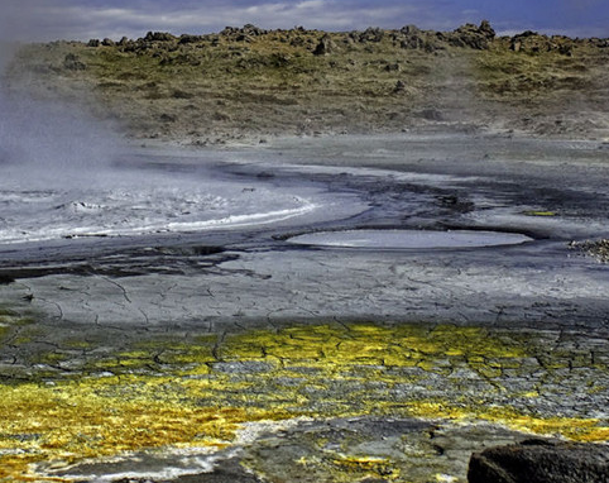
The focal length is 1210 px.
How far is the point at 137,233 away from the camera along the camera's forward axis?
1329 cm

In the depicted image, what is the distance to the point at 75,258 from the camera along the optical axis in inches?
449

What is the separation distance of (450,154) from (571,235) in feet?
44.5

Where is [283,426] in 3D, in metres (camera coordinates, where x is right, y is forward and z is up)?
(-0.10, 5.82, -0.88)

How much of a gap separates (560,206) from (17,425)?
10.5 meters

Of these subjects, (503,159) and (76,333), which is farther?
(503,159)

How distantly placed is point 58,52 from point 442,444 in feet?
159

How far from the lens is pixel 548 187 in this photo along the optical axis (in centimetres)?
1777

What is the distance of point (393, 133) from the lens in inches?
1369

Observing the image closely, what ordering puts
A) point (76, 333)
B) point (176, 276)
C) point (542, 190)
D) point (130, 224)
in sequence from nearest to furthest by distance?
point (76, 333) < point (176, 276) < point (130, 224) < point (542, 190)

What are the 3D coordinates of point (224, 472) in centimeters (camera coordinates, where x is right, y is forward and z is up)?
(-33, 510, -96)

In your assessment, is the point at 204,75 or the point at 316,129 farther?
the point at 204,75

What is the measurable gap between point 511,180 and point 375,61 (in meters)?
29.9

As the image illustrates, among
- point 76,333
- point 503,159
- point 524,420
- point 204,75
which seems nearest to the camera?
point 524,420

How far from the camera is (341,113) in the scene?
130ft

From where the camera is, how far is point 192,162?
81.5ft

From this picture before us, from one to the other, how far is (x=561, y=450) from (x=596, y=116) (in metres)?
33.5

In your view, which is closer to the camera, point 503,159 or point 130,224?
point 130,224

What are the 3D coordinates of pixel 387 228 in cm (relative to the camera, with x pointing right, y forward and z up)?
(93, 1355, 15)

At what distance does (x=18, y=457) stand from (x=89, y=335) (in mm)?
2722

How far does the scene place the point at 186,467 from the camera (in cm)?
517

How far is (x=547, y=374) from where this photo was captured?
689 cm

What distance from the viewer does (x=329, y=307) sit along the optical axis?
8.95 meters
